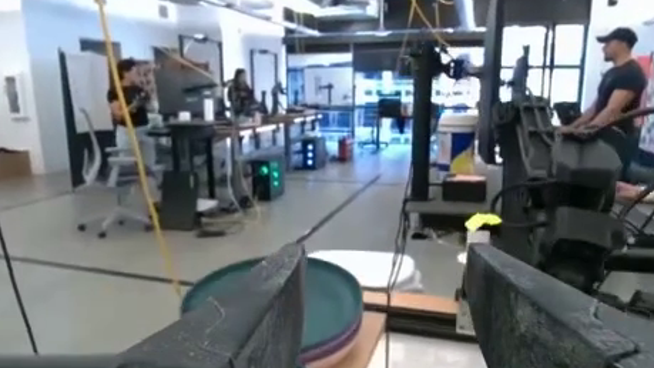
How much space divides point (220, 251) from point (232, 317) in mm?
3693

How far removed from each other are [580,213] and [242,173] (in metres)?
4.851

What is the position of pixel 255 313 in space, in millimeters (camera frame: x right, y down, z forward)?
(-11, 20, 72)

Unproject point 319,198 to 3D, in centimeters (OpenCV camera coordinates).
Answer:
(-7.2, 16.6, 510.8)

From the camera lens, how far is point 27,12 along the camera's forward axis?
562.1cm

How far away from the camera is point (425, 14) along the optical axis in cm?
606.0

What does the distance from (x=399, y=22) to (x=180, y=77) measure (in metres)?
2.981

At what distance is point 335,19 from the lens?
617.7 centimetres

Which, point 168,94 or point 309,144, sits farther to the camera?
point 309,144

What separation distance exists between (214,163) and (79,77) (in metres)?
1.976

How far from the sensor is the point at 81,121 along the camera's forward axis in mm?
5481

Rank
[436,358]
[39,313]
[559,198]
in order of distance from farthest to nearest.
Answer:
[39,313] → [436,358] → [559,198]

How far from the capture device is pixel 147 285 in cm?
313.3

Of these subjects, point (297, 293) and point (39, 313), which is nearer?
point (297, 293)

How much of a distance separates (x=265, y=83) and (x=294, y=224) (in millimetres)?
2412

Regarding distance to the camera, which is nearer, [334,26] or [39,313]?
[39,313]

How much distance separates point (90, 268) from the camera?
3.419 metres

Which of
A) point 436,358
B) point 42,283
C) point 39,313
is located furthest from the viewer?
point 42,283

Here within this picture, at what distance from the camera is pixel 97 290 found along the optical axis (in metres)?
3.068

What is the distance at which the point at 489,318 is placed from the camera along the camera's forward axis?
90 mm

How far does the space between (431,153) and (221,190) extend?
4.029m

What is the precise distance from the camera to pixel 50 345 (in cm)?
241.4

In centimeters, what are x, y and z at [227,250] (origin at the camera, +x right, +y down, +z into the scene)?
(-78.2, 52.3, 366.8)
